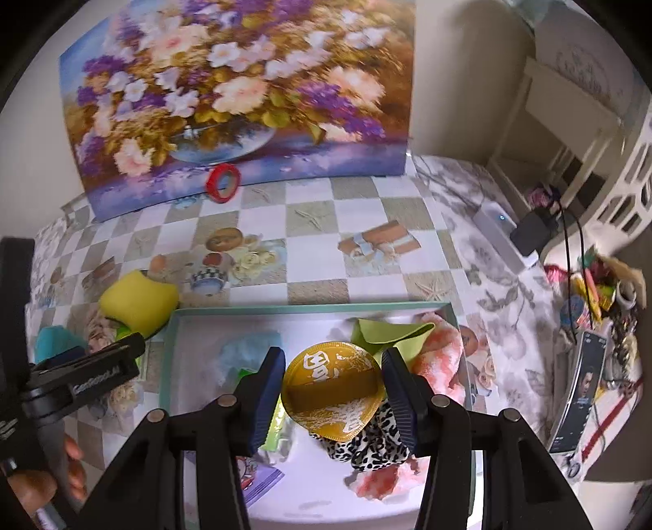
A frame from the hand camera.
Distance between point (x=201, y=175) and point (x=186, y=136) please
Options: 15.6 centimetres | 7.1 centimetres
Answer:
7.1 centimetres
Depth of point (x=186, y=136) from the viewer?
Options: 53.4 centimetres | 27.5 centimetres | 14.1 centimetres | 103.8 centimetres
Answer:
27.5 centimetres
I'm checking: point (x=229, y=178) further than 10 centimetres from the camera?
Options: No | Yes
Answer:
Yes
